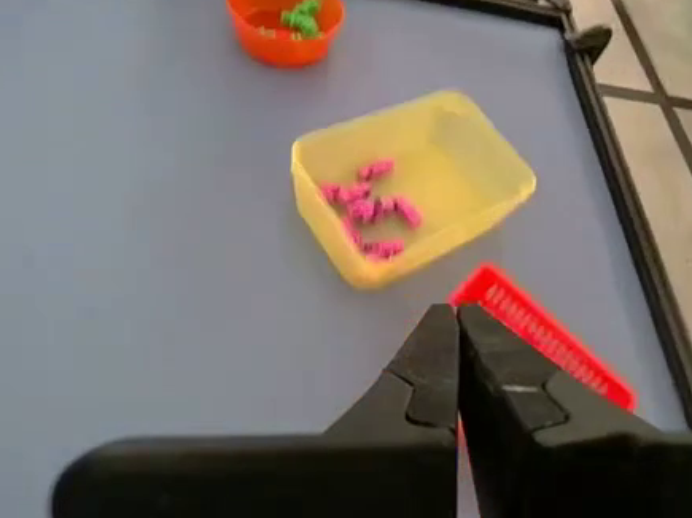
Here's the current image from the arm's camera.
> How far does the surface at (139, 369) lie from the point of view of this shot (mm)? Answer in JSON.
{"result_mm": 373}
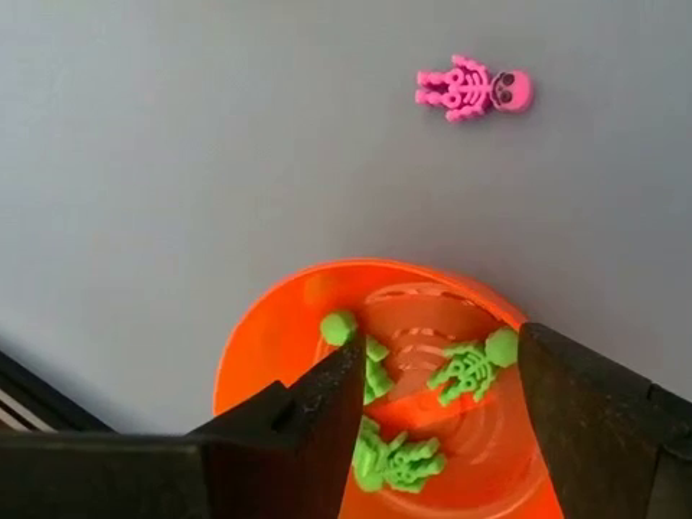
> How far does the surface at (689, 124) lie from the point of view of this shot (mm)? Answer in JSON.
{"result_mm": 121}
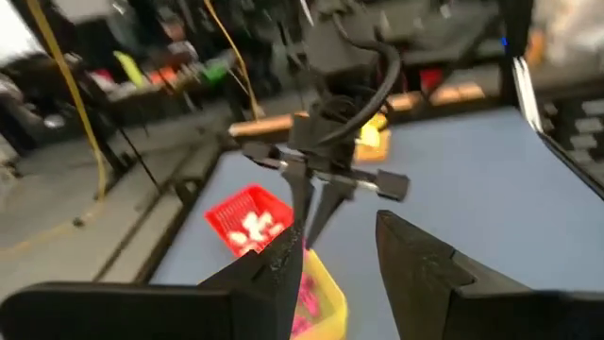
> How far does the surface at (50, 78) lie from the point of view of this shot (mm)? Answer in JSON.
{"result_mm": 1897}
